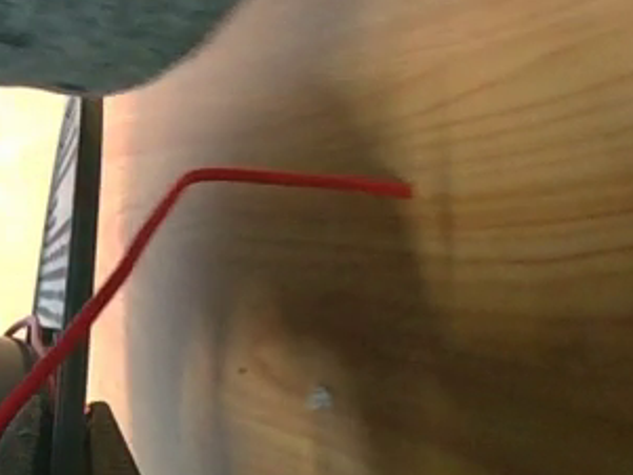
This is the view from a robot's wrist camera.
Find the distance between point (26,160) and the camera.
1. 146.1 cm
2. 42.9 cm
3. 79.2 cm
2.
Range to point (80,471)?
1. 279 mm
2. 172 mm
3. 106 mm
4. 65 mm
3.
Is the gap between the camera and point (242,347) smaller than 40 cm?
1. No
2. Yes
2.
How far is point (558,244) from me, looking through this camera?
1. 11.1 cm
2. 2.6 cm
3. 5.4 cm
1.
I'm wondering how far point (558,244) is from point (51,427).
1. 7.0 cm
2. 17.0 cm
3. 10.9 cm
1.
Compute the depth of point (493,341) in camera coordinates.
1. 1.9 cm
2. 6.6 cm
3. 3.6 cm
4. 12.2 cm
4.
